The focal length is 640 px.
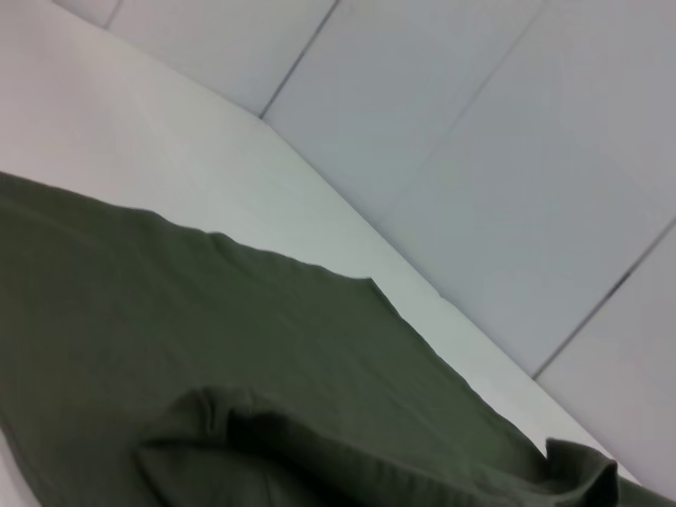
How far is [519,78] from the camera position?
1063 millimetres

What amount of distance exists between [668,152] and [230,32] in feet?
2.512

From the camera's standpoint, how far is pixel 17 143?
472mm

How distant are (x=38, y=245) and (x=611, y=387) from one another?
791 mm

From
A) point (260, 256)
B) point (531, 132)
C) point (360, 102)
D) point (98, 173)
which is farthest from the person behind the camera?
point (360, 102)

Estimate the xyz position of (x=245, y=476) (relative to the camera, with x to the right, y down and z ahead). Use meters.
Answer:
(-0.041, 0.105, 0.310)

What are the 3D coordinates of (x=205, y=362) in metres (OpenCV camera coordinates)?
(-0.073, 0.061, 0.375)

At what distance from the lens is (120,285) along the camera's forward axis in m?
0.386

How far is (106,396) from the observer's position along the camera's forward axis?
0.961 ft

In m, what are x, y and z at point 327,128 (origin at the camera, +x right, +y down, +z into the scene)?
(-0.006, -0.256, 1.269)

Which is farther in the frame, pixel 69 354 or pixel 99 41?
pixel 99 41

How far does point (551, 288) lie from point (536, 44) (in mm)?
405

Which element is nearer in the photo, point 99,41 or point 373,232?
point 99,41

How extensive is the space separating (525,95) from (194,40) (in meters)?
0.584

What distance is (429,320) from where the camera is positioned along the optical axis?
83.7 cm

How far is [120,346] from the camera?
33.3 centimetres

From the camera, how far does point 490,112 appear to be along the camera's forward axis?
3.544 ft

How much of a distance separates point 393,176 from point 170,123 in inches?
18.44

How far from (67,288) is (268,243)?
32.4cm

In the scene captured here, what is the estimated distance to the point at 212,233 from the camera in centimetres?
56.9

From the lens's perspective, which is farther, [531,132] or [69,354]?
[531,132]

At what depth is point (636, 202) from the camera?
92.2 cm

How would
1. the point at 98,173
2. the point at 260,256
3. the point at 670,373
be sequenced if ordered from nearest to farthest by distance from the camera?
the point at 98,173 → the point at 260,256 → the point at 670,373
